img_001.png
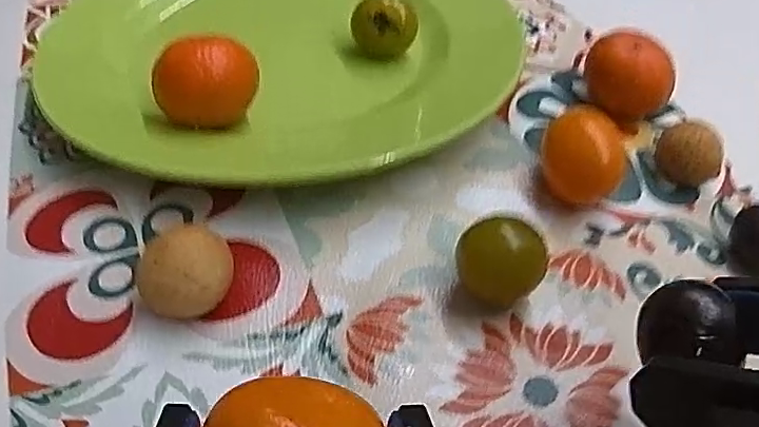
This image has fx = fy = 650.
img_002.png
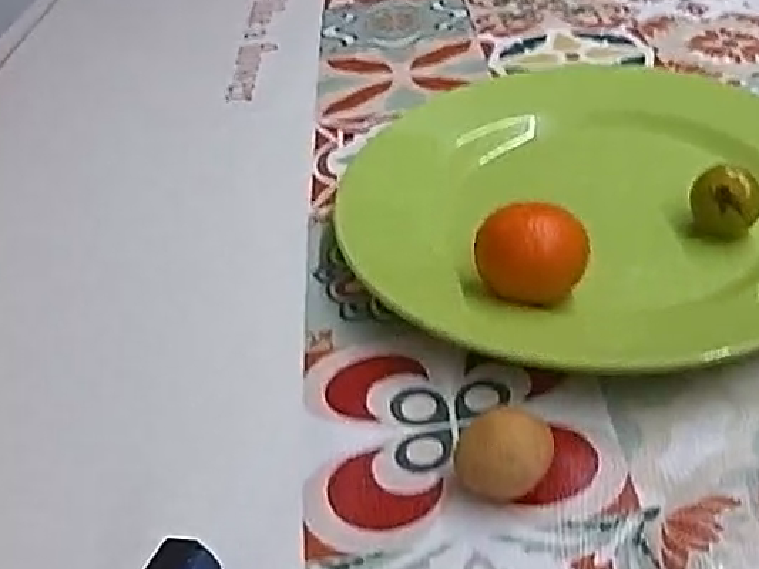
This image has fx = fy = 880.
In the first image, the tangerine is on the left.
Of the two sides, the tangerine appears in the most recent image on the right.
